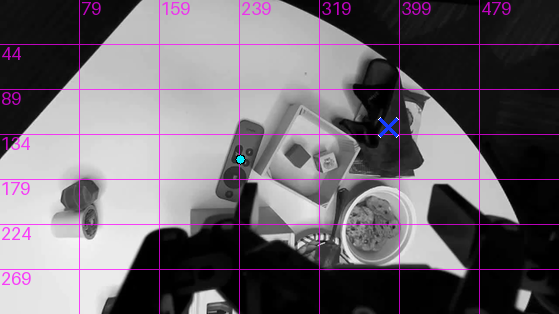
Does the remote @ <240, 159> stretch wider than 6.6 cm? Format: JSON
{"answer": false}
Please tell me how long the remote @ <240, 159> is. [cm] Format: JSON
{"answer_cm": 14.1}
